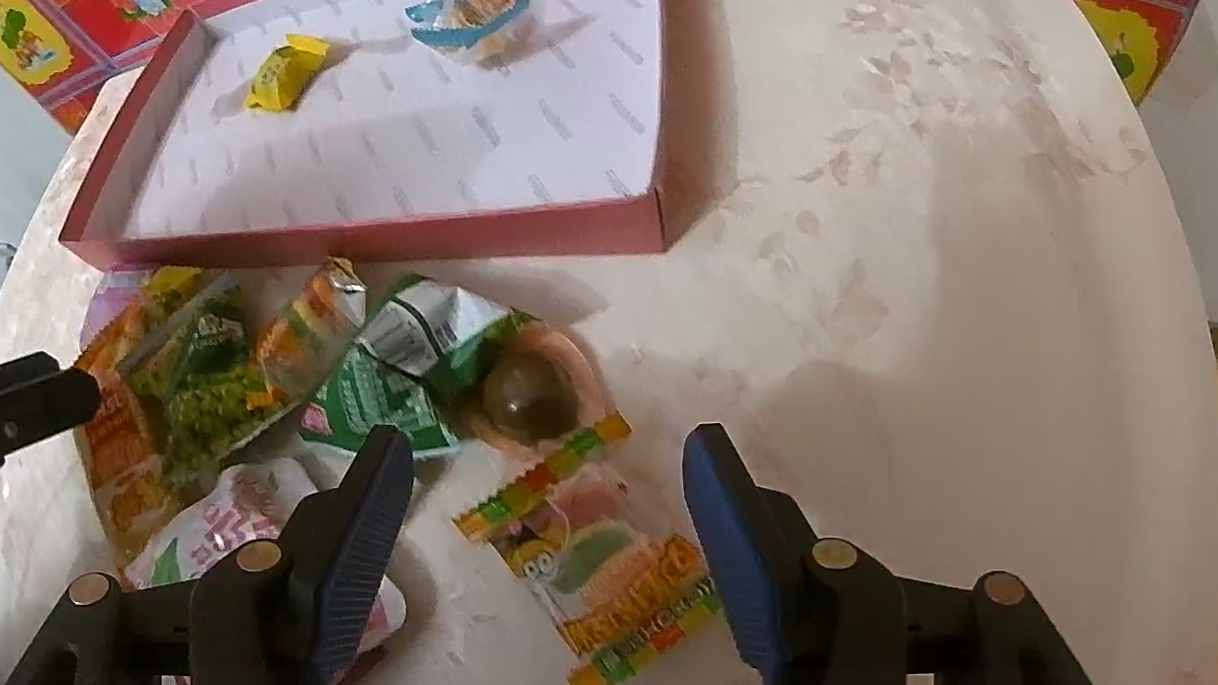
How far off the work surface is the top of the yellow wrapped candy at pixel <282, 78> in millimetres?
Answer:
Its top is 26mm up.
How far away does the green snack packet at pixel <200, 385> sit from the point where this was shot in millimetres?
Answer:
Maybe 167mm.
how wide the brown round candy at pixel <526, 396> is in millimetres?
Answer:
My estimate is 25mm.
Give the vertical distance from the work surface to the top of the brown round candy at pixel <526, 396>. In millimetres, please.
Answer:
Its top is 17mm up.
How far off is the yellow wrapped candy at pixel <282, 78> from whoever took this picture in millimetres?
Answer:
I'd say 252mm.
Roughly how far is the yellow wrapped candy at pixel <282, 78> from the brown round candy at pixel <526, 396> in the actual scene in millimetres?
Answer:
They're about 197mm apart.
